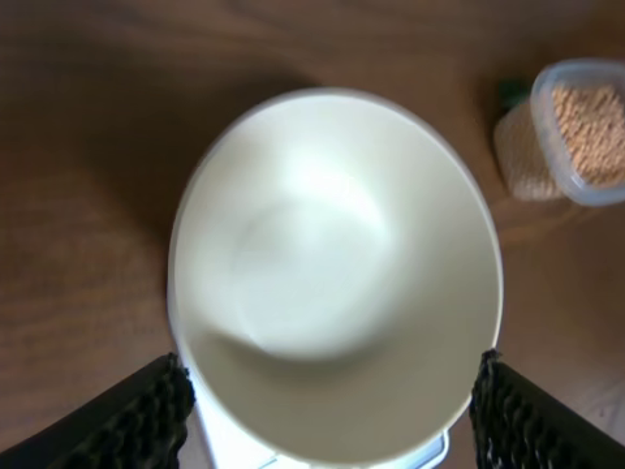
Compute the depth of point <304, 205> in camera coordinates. 249 millimeters
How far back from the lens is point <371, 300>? 257 millimeters
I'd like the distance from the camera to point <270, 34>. 309 millimeters
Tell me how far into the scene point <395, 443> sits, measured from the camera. 183 millimeters
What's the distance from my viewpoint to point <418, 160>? 227 millimeters
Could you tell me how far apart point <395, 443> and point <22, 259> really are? 206 millimeters
